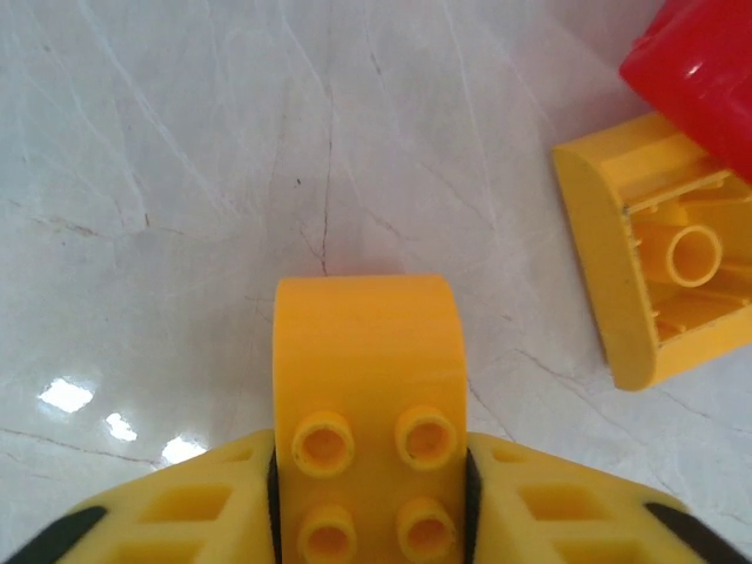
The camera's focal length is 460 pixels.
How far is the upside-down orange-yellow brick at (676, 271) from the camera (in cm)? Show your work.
Physical size ≈ 5.7 cm
Edge pixels: (637, 118), (700, 363)
Size in the image = sqrt((700 - 637)^2 + (363 - 118)^2) = 253 px
Distance from the camera = focal length * physical size / size in the image = 460 * 5.7 / 253 = 10.4 cm
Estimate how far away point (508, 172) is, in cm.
11.2
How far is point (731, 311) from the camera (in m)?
0.100
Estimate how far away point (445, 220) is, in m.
0.111
